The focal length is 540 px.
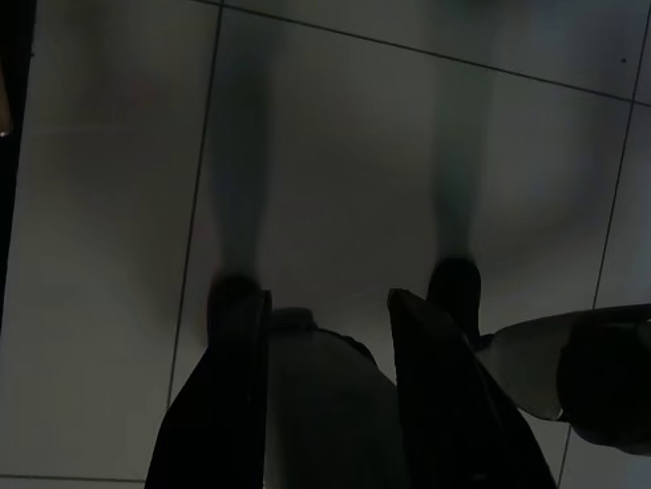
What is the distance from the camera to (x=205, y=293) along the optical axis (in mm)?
604

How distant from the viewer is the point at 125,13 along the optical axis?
21.93 inches

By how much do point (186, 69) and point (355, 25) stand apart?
19.8 cm

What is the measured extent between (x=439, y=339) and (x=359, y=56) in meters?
0.59

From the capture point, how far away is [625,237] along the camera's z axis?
2.474 feet

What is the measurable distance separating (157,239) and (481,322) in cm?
41.3

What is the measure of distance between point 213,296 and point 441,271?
0.913 feet

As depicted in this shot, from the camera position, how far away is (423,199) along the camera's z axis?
661 millimetres

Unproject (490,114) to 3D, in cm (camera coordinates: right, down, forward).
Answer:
(20.3, -15.9, 67.7)

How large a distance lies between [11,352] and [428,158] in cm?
51.7

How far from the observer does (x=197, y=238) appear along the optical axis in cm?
59.6

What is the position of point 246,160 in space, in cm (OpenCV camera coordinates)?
(-8.8, -9.4, 60.5)

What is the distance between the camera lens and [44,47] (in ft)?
1.76

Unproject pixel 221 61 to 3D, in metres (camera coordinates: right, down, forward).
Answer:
(-0.113, -0.198, 0.588)

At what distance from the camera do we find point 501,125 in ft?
2.24

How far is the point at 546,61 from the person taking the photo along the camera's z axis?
2.274 ft

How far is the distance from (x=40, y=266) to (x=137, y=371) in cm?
15.3

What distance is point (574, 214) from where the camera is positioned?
72.6cm
